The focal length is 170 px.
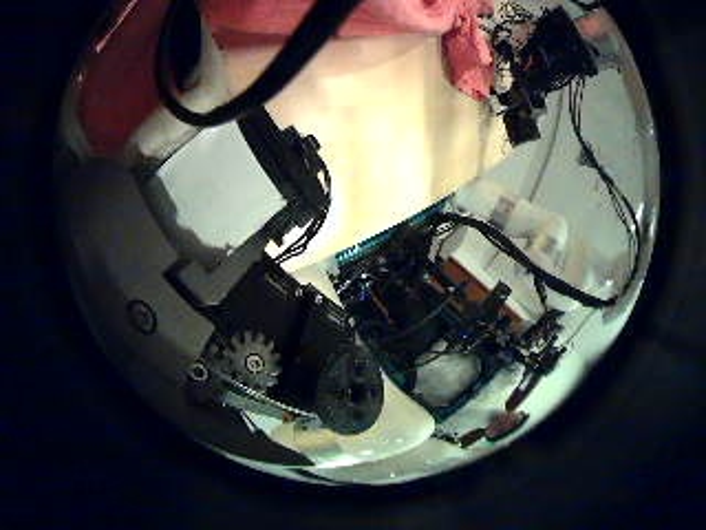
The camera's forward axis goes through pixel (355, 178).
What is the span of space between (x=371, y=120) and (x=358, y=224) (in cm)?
12.9

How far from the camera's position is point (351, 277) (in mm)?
366

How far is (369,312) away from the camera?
0.573 m

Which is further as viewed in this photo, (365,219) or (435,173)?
(435,173)

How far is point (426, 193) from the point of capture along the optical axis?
26.4 centimetres

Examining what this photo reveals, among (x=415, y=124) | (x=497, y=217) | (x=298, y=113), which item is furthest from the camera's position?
(x=497, y=217)

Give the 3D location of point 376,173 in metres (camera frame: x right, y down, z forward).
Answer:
(0.023, -0.006, 0.189)

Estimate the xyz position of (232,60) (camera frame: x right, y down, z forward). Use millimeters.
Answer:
(-82, -79, 79)

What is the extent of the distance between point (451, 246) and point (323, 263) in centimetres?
132.9

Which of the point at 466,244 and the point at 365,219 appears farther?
the point at 466,244

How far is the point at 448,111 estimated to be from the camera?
0.206 meters

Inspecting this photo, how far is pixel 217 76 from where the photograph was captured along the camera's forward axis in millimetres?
79

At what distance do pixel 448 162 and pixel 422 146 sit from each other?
0.286ft

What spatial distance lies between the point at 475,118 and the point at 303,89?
29.2 centimetres

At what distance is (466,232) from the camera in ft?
4.186

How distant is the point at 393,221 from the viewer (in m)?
0.252

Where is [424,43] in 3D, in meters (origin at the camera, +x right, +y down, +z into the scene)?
(0.076, -0.149, 0.142)

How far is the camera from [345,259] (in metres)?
0.315

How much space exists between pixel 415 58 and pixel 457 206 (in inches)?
15.90

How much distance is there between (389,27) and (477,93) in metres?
0.197

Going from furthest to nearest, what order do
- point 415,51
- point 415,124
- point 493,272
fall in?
point 493,272
point 415,124
point 415,51

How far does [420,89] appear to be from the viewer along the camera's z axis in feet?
0.548
